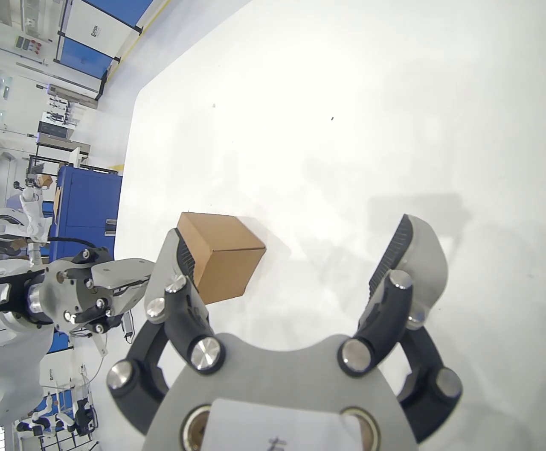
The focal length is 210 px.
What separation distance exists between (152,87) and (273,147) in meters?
0.581

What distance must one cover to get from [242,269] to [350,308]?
127 millimetres

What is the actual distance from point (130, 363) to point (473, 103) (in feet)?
0.850

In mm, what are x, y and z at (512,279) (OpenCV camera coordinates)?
(157, 43, 134)

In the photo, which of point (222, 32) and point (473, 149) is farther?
point (222, 32)

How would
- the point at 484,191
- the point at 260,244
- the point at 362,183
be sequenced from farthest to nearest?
the point at 260,244, the point at 362,183, the point at 484,191

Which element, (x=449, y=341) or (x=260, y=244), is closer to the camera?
(x=449, y=341)

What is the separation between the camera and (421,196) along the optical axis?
0.172 m

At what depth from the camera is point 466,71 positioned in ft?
0.519

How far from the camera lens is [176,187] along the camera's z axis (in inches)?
16.96

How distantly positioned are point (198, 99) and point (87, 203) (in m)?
1.143

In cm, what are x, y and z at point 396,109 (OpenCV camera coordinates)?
(10.4, -9.9, 18.9)

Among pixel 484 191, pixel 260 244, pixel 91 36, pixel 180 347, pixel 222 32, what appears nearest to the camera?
pixel 180 347

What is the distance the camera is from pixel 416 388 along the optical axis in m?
0.065

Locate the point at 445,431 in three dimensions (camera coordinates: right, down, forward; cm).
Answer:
(12.5, 16.9, 14.4)

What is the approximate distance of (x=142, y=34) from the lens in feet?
10.782

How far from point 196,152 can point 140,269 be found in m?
0.272

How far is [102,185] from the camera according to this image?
1.106 metres

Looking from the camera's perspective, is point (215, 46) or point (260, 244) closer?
point (260, 244)

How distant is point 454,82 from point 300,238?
0.196 m

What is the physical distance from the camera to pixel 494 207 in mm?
143

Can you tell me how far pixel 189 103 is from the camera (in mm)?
433

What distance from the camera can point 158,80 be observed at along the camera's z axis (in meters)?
0.557
